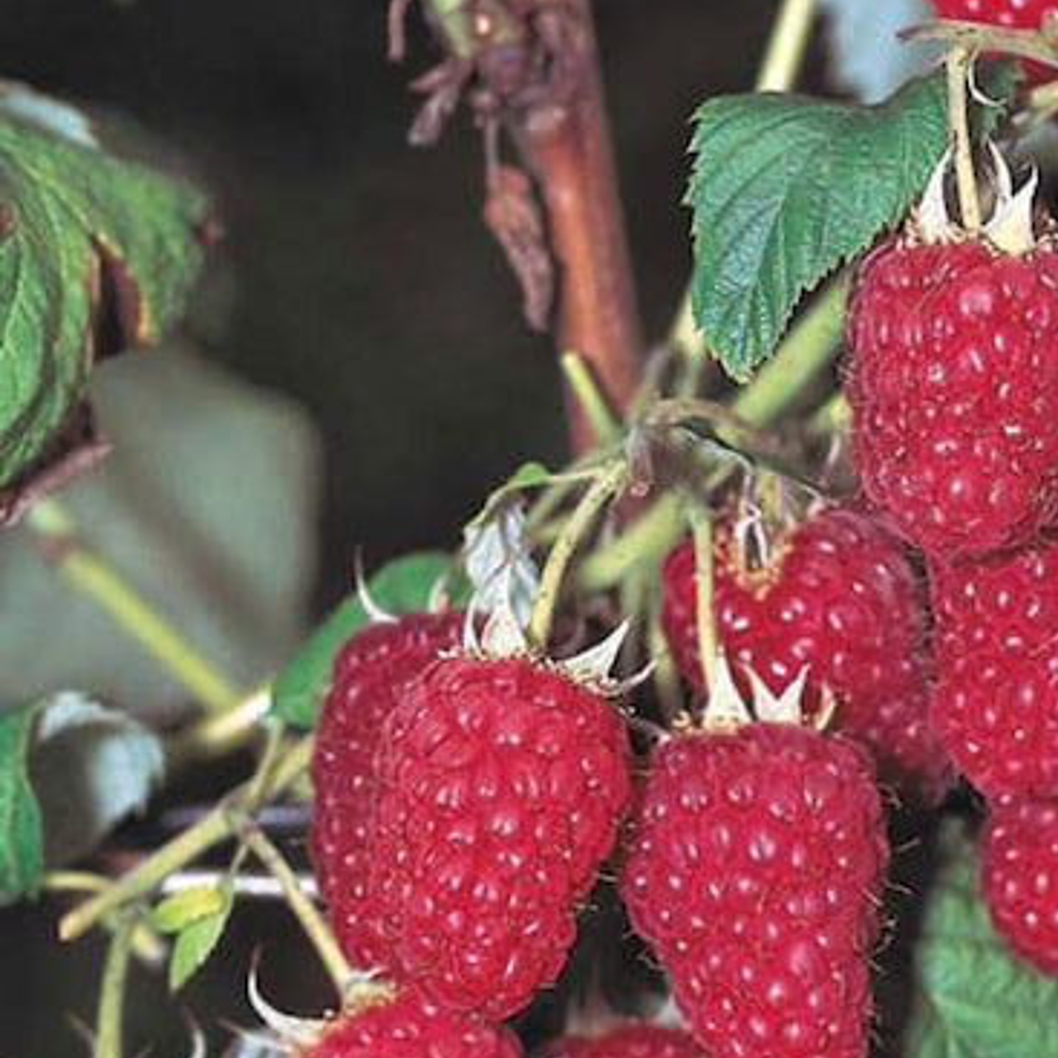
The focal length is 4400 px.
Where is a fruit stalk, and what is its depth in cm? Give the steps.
Position in the image: (128, 606)
Edge pixels: (30, 511), (229, 707)
Size in the image = √((229 − 30)² + (707 − 511)²) = 279 px
True size ≈ 2.7 cm
Distance from the camera = focal length × true size / size in the image = 4400 × 2.7 / 279 = 42.6 cm
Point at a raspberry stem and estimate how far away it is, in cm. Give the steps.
Position in the image: (191, 840)
Edge pixels: (61, 938), (309, 750)
Size in the image = √((309 − 61)² + (938 − 750)²) = 311 px
True size ≈ 2.5 cm
Distance from the camera = focal length × true size / size in the image = 4400 × 2.5 / 311 = 35.4 cm
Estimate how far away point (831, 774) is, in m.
0.319
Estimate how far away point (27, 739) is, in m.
0.364
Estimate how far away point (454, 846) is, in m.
0.308
